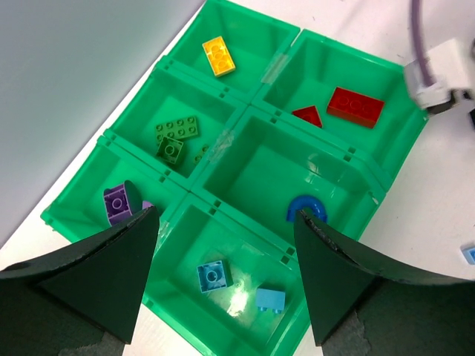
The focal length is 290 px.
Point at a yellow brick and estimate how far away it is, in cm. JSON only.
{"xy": [220, 59], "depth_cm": 42.8}
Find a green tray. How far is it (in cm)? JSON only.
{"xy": [221, 322], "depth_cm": 34.4}
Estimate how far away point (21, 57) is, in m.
0.324
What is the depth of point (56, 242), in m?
0.415
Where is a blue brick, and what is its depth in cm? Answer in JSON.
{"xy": [268, 298], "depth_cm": 31.4}
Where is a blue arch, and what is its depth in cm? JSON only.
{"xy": [302, 202], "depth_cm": 35.5}
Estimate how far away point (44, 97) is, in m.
0.368
